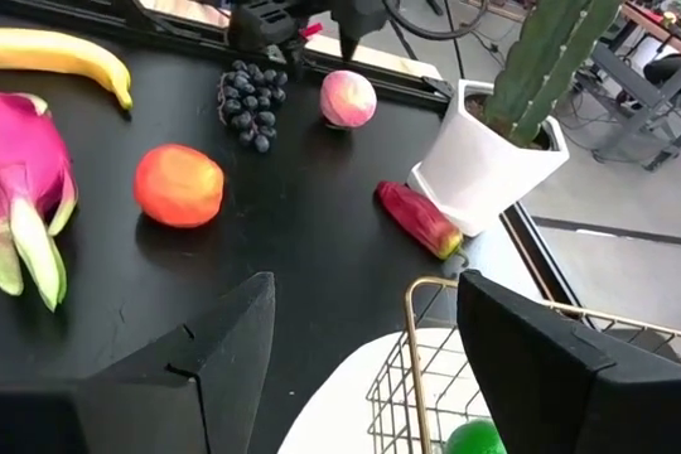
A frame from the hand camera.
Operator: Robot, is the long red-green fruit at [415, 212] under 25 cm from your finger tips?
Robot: no
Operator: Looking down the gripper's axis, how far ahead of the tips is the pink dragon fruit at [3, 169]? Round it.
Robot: approx. 18 cm
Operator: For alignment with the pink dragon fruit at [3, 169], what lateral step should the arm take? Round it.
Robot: 24 cm left
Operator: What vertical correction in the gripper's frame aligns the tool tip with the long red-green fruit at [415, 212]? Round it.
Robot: 10 cm down
